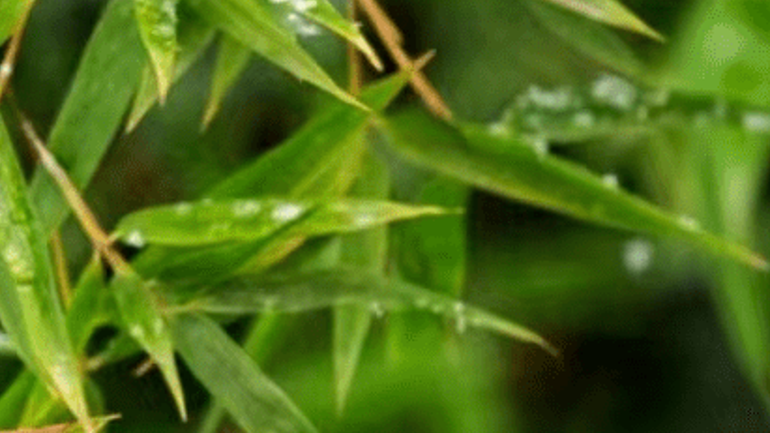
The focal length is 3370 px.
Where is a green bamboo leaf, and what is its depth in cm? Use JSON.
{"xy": [544, 180], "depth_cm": 70.3}
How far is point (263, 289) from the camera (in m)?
0.660
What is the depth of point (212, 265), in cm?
65.7
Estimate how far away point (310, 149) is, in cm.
69.1
